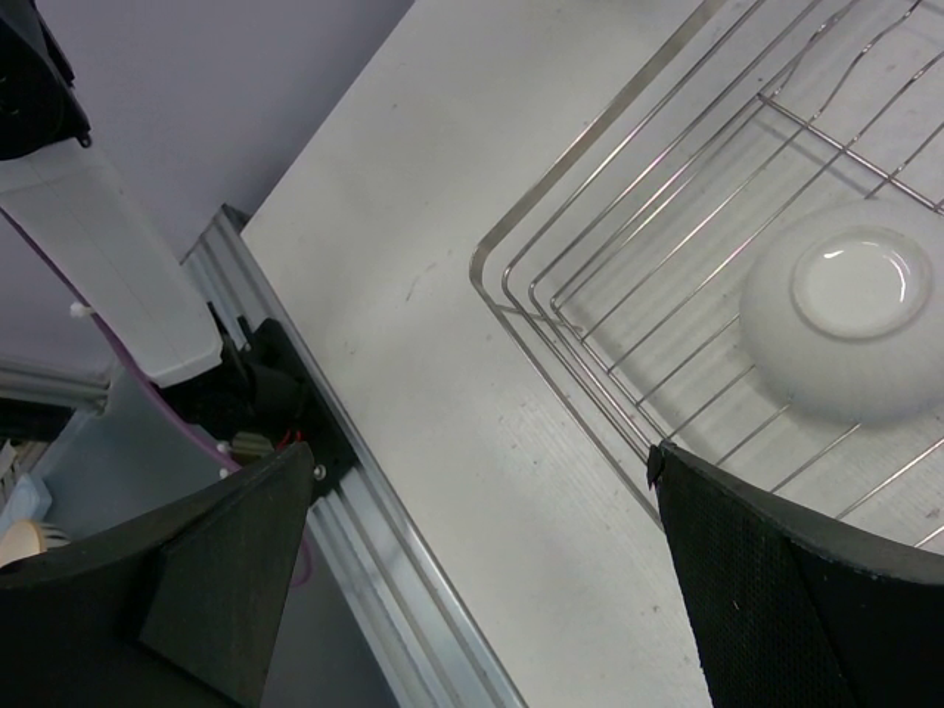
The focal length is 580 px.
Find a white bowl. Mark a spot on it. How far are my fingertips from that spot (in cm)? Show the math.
Where the fingertips would meet: at (478, 433), depth ≈ 14.9 cm
White bowl: at (844, 295), depth ≈ 26.5 cm
Forward = object depth - fingertip depth = 26.5 - 14.9 = 11.6 cm
Right of the fingertips ≈ 16.8 cm
Down from the fingertips ≈ -4.9 cm
Total distance = √(forward² + right² + down²) = √(11.6² + 16.8² + (-4.9)²) = 21.0 cm
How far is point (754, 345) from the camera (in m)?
0.312
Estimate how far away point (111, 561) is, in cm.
7.2
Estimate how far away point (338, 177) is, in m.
0.607
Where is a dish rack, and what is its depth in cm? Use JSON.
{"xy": [785, 111], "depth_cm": 38.1}
